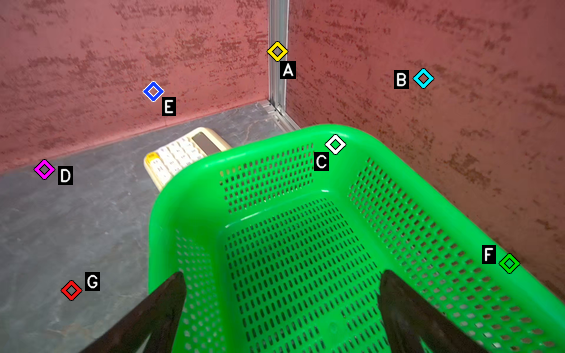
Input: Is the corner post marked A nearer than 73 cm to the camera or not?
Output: Yes
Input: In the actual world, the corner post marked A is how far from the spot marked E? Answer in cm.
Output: ~28 cm
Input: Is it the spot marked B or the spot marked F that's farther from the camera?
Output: The spot marked B
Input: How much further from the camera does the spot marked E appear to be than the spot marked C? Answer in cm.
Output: ~12 cm
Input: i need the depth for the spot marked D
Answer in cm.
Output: ~36 cm
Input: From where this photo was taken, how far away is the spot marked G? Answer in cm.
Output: ~23 cm
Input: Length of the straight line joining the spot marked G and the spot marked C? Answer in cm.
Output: ~36 cm
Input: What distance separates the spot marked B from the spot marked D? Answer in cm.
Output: ~61 cm
